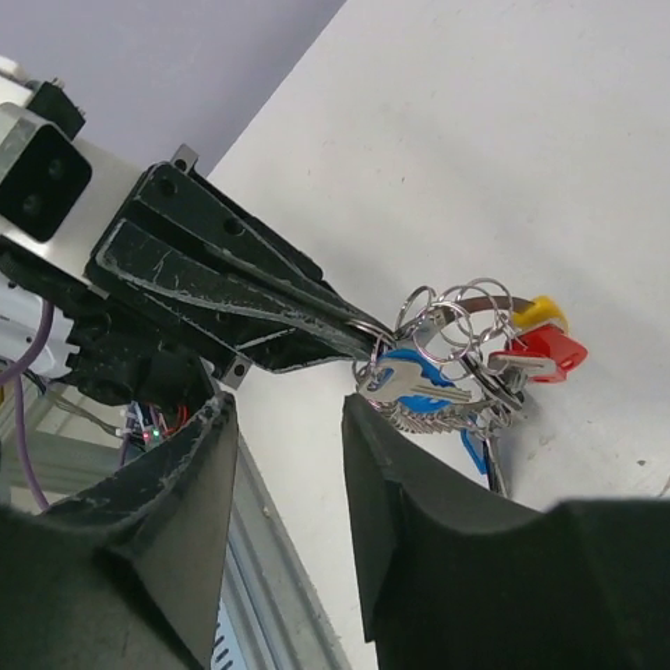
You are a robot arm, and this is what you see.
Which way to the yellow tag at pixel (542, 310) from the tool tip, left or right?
Right
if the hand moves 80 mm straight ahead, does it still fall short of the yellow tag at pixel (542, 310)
No
